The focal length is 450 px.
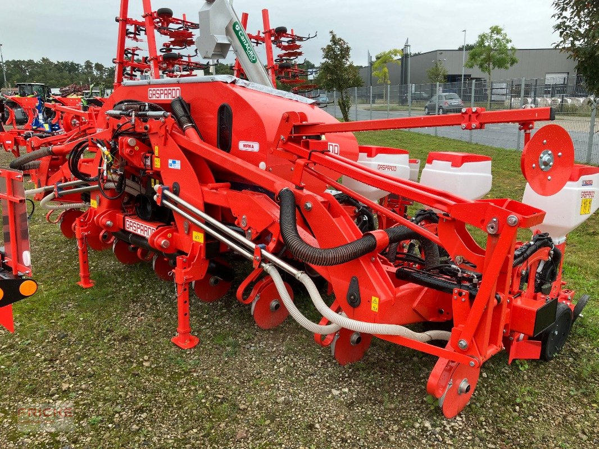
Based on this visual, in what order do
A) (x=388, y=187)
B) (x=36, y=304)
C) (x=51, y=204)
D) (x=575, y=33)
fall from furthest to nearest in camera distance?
(x=51, y=204) → (x=575, y=33) → (x=36, y=304) → (x=388, y=187)

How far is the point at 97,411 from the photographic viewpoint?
2973 mm

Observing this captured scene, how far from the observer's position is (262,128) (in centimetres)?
345

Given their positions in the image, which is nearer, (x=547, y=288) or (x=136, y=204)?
(x=547, y=288)

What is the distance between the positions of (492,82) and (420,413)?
12.8 metres

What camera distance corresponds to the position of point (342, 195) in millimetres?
4398

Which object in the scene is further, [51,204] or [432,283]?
[51,204]

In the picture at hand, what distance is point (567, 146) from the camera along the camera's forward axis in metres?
2.31

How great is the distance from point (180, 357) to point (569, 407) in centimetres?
277

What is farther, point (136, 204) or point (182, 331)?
point (136, 204)

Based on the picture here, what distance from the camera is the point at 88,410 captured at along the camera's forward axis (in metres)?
2.98

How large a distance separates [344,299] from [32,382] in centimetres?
234

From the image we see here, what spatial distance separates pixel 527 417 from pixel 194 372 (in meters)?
2.28

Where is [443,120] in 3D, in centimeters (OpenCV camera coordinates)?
(81, -59, 256)

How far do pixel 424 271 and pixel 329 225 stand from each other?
0.71 metres

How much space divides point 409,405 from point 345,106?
18040 millimetres

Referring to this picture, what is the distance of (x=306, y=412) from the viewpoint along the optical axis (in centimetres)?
294

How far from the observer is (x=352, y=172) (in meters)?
2.89

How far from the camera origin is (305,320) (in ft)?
9.80

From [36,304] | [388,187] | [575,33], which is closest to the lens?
[388,187]

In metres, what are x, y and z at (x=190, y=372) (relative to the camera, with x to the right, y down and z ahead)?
(-0.82, 1.11, 3.39)

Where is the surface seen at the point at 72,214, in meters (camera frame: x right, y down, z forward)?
(-3.27, -0.14, 6.57)

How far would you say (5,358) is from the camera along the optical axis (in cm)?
357
